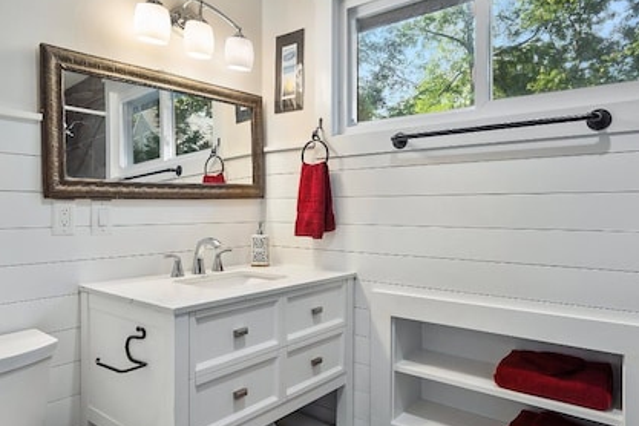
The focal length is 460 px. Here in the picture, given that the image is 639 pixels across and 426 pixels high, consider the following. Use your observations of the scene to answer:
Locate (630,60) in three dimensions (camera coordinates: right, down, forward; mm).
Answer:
(1000, -489, 1581)

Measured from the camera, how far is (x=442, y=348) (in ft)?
6.53

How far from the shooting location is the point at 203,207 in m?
2.10

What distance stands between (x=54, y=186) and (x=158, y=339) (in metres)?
0.68

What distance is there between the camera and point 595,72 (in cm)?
163

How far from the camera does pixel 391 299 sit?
1893 mm

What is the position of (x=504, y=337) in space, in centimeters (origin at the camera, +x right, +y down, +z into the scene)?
(72, 49, 184)

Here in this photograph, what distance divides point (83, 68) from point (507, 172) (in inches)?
61.8

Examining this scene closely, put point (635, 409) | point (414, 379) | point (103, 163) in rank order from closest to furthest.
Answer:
point (635, 409) → point (103, 163) → point (414, 379)

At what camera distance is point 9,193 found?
148 cm

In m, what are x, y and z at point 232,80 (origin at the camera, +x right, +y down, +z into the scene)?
(-0.43, -0.64, 2.25)

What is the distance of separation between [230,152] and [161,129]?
39 cm

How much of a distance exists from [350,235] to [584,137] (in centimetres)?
94

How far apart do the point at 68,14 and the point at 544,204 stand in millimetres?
1803

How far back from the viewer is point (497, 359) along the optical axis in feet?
6.06

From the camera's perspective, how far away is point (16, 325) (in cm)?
147

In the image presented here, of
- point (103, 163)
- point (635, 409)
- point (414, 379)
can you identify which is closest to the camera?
point (635, 409)

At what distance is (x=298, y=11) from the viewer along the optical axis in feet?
7.51

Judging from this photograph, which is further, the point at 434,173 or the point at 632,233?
the point at 434,173

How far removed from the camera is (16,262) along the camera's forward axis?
4.86 feet

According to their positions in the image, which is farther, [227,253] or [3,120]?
[227,253]

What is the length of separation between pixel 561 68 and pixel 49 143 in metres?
1.80

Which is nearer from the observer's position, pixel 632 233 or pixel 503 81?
pixel 632 233
